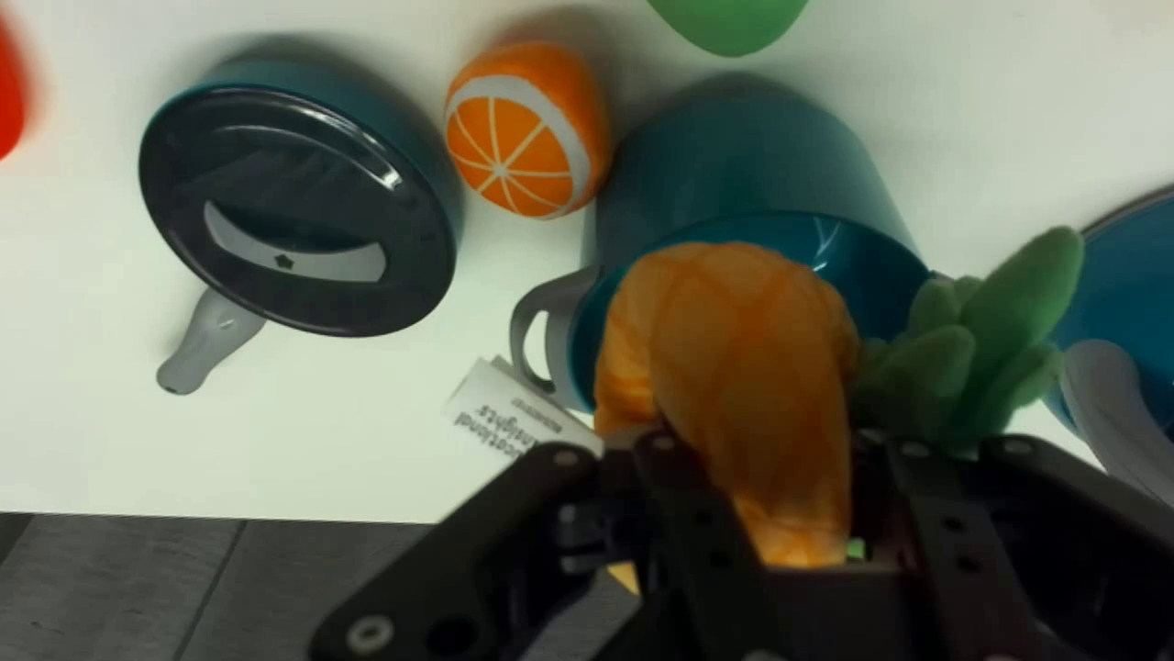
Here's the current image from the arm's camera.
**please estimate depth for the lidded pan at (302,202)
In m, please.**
About 0.231 meters from the camera.

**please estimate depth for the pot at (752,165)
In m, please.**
About 0.188 meters from the camera.

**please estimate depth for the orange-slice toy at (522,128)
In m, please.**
About 0.199 meters from the camera.

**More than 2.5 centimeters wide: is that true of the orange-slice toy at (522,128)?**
Yes.

